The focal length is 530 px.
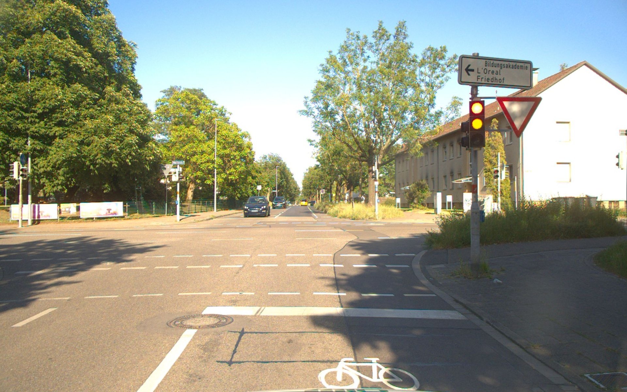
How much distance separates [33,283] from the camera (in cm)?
973

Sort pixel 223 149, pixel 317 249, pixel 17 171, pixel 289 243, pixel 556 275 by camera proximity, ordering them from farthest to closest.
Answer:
pixel 223 149, pixel 17 171, pixel 289 243, pixel 317 249, pixel 556 275

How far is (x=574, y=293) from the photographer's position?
25.0 feet

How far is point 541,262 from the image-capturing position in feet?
33.6

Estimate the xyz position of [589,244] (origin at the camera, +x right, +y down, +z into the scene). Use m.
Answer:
(6.27, 1.13, 12.19)

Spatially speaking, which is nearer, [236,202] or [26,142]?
[26,142]

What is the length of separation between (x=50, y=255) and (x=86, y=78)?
2116 cm

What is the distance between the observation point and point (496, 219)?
47.6 feet

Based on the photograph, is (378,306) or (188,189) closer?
(378,306)

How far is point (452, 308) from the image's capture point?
7.26 m

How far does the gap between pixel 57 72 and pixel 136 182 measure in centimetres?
763

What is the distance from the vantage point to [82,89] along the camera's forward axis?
29869 millimetres

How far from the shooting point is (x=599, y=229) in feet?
46.7

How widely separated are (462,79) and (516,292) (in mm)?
3856

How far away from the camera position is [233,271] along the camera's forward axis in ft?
34.4

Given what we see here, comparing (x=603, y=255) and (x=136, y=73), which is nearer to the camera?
(x=603, y=255)

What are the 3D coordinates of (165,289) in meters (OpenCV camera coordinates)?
(-2.48, 1.49, 8.53)

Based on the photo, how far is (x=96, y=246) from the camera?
16510 mm

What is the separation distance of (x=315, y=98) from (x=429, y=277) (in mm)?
29707

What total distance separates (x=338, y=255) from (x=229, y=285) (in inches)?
190

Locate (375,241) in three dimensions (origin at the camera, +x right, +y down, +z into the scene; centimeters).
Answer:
(178, 147, 1659)

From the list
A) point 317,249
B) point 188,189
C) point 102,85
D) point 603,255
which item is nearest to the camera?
point 603,255

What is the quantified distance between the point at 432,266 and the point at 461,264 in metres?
0.66
